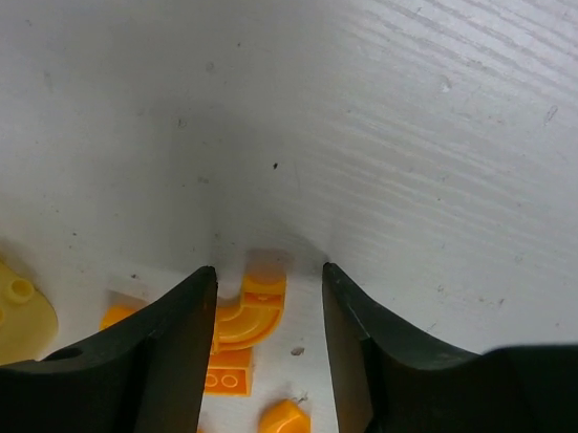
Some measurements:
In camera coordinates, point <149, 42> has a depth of 12.1 centimetres.
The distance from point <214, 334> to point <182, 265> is 2.9 centimetres.
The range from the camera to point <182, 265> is 15.2 centimetres.
